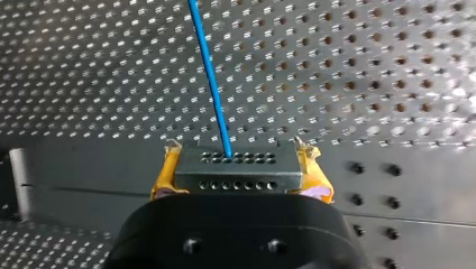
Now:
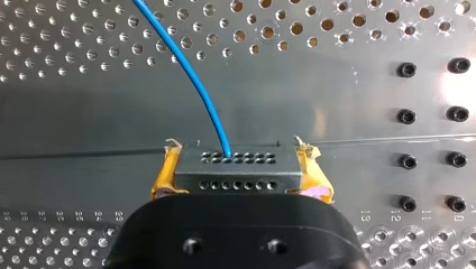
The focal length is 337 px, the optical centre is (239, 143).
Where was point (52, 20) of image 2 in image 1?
[112, 100]
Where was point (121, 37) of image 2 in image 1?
[161, 118]
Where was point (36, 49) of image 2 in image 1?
[99, 118]
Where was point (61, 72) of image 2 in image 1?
[116, 136]
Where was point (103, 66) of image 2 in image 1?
[146, 136]
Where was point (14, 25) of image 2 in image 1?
[84, 98]
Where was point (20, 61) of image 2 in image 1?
[87, 124]
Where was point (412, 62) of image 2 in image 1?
[362, 163]
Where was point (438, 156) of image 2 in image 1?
[377, 230]
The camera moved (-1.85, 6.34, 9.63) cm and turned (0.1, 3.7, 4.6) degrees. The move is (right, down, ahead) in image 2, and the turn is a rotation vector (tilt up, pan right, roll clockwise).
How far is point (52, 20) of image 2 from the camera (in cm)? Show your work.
In image 1: (112, 100)
Lens distortion: small
Without the rotation = (112, 100) rotated by (-0.1, -3.7, -4.6) degrees = (83, 111)
Shift in y = 111 - 20 = 91 px
Pixels from centre = 111 - 143 = -32 px
Depth = (focal length * move down - pixels from centre * move ahead) / shift = (337 * 6.34 - (-32) * 9.63) / 91 = (2136.58 - (-308.16)) / 91 = 2444.74 / 91 = 26.9 cm
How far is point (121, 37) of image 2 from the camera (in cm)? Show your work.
In image 1: (161, 118)
Lens distortion: small
Without the rotation = (161, 118) rotated by (-0.1, -3.7, -4.6) degrees = (136, 125)
Shift in y = 125 - 37 = 88 px
Pixels from centre = 125 - 143 = -18 px
Depth = (focal length * move down - pixels from centre * move ahead) / shift = (337 * 6.34 - (-18) * 9.63) / 88 = (2136.58 - (-173.34)) / 88 = 2309.92 / 88 = 26.2 cm
